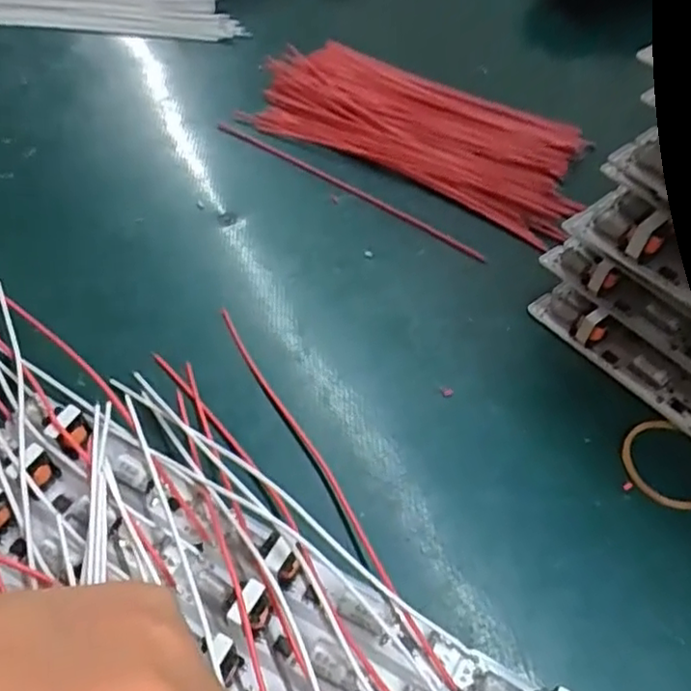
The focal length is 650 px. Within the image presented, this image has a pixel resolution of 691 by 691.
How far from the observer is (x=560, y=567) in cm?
18.9

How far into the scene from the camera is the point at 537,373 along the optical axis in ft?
0.764

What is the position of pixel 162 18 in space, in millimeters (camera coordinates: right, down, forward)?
(-103, -184, 369)

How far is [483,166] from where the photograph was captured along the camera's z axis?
0.294m

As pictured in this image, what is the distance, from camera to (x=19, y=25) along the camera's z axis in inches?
14.24

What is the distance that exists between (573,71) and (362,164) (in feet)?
0.963

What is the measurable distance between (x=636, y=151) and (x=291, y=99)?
18.1cm

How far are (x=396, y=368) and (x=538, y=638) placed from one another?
0.306ft

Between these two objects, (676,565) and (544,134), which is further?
(544,134)

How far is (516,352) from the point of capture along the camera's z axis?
0.781 feet

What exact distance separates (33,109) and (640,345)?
29.2 centimetres

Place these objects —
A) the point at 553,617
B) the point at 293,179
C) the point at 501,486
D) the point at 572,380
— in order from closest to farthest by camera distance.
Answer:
the point at 553,617, the point at 501,486, the point at 572,380, the point at 293,179

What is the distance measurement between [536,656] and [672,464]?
0.255 ft

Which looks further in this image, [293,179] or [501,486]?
[293,179]

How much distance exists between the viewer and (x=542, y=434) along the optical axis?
0.709 ft

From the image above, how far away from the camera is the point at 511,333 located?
244 millimetres

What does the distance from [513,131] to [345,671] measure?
24.4cm

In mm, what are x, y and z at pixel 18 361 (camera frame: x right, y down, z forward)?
(-106, 5, 212)

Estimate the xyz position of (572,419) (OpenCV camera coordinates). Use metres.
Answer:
(0.077, 0.025, 0.221)

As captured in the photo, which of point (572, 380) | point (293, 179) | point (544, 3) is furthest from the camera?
point (544, 3)

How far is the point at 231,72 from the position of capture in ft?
1.123

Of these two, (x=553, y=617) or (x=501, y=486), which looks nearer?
(x=553, y=617)

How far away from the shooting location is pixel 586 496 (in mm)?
203
